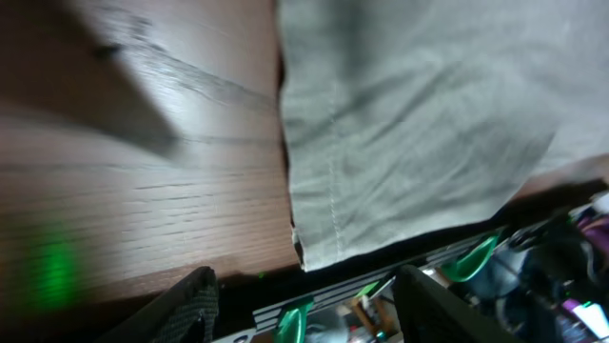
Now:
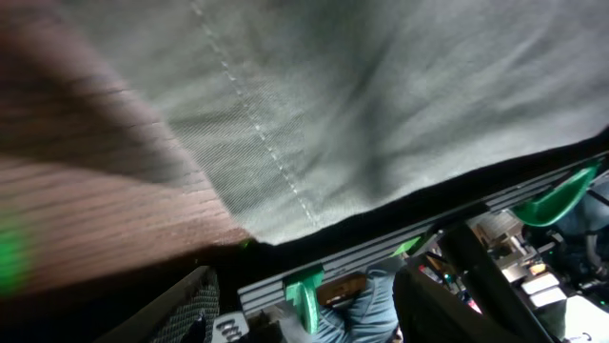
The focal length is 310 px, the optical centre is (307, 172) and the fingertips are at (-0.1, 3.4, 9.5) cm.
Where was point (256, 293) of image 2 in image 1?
[265, 316]
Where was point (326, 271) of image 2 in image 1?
[314, 302]
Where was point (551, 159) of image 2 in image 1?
[469, 230]
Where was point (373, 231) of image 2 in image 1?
[350, 273]
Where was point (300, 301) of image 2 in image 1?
[287, 329]
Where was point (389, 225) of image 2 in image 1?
[363, 269]
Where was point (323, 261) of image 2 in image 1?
[313, 294]
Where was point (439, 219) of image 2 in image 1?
[395, 267]
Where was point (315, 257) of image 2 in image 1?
[308, 290]
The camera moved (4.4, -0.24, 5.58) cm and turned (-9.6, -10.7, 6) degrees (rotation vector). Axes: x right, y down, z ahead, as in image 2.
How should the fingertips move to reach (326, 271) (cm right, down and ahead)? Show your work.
Same point in image 1: (314, 302)
Lens distortion: small
With the camera's turn undone = (314, 302) rotated by (9.6, 10.7, -6) degrees = (382, 242)
Shift in x = 382 - 326 = 56 px
Pixels from centre = 382 - 307 = 75 px
Depth = (focal length * move right - pixels from centre * move ahead) / shift = (310 * 4.4 - 75 * 5.58) / 56 = (1364 - 418.5) / 56 = 945.5 / 56 = 16.9 cm
Right of the camera = (x - centre x) * depth / focal length = (326 - 307) * 16.9 / 310 = 1.0 cm
Down from the camera = (y - centre y) * depth / focal length = (271 - 172) * 16.9 / 310 = 5.4 cm
From the fingertips = (right, down, depth) - fingertips = (1.0, 5.4, 16.9) - (-0.1, 3.4, 9.5) = (1.1, 2.0, 7.4) cm
Between the fingers? no
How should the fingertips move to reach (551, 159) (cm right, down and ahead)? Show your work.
Same point in image 1: (469, 230)
Lens distortion: small
With the camera's turn undone = (469, 230) rotated by (9.6, 10.7, -6) degrees = (552, 159)
Shift in x = 552 - 551 = 1 px, too small to triangulate
Depth ≈ 21.2 cm
Right of the camera ≈ 16.9 cm
Down from the camera ≈ -0.9 cm
From the fingertips = (right, down, depth) - fingertips = (16.9, -0.9, 21.2) - (-0.1, 3.4, 9.5) = (17.0, -4.3, 11.7) cm
Between the fingers? no
